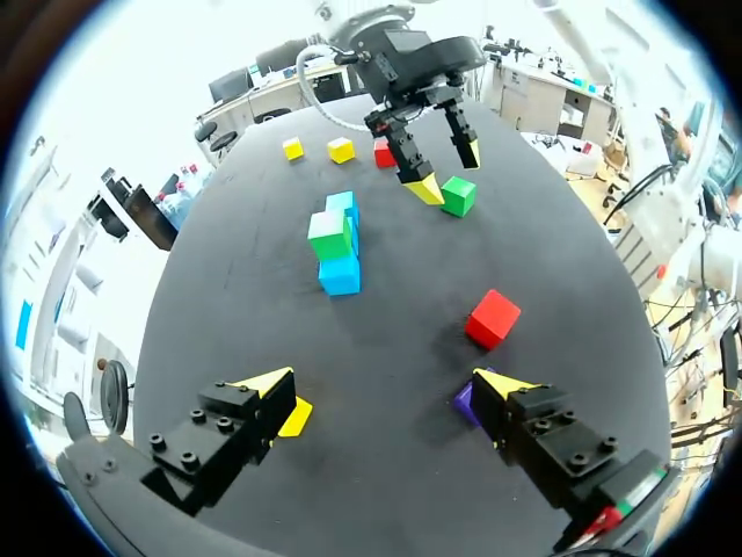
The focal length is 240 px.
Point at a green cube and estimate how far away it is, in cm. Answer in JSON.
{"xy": [331, 237], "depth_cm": 18.6}
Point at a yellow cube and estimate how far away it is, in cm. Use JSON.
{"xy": [341, 147], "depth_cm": 33.0}
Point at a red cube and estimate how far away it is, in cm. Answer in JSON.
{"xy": [493, 318], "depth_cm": 16.3}
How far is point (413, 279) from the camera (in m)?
0.224
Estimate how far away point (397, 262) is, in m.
0.236
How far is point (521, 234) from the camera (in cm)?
23.6
